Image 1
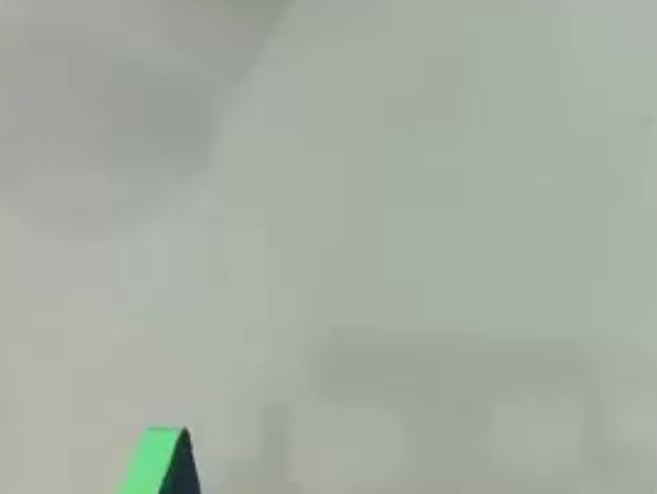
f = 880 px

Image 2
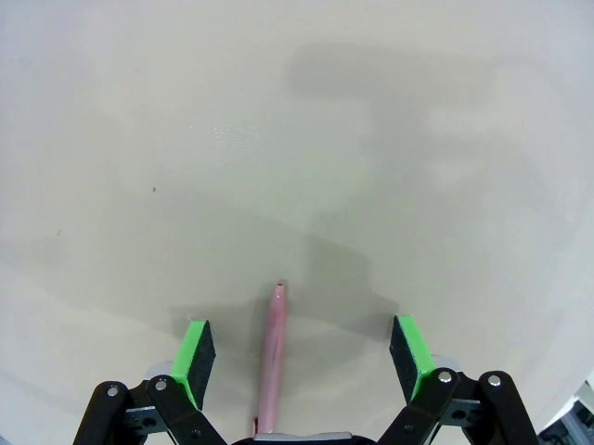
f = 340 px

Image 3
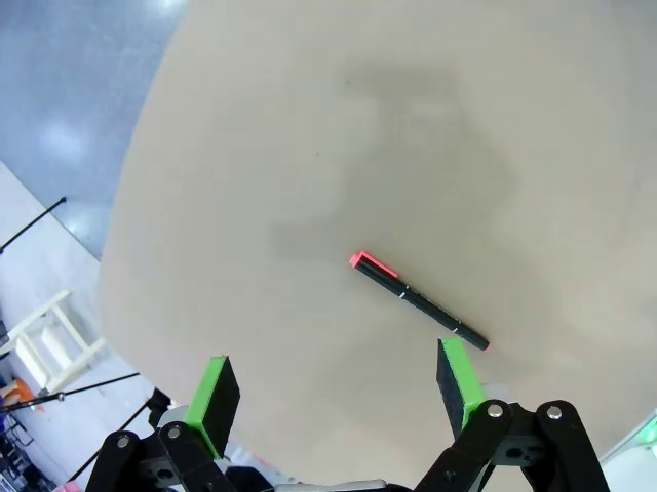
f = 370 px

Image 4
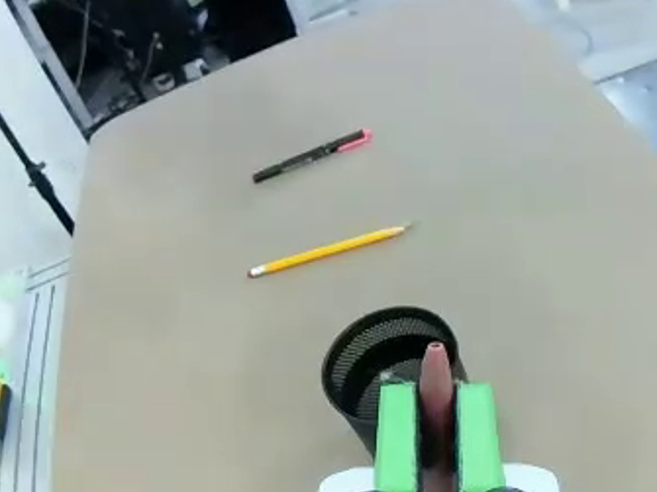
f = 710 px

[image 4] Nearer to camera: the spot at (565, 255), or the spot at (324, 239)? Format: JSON {"value": "spot at (565, 255)"}
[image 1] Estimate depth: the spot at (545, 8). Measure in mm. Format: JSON {"value_mm": 277}
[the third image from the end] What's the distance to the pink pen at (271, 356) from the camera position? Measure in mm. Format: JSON {"value_mm": 152}
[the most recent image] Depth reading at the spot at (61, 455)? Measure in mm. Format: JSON {"value_mm": 587}
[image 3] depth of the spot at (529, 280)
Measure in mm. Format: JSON {"value_mm": 260}
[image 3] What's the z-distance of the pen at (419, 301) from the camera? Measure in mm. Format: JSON {"value_mm": 280}
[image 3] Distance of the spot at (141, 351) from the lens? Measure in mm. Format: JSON {"value_mm": 405}
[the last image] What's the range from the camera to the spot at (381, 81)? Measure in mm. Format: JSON {"value_mm": 819}
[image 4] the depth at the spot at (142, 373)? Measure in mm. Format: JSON {"value_mm": 623}
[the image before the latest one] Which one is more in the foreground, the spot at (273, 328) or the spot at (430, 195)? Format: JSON {"value": "spot at (430, 195)"}
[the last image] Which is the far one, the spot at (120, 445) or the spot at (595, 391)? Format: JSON {"value": "spot at (120, 445)"}
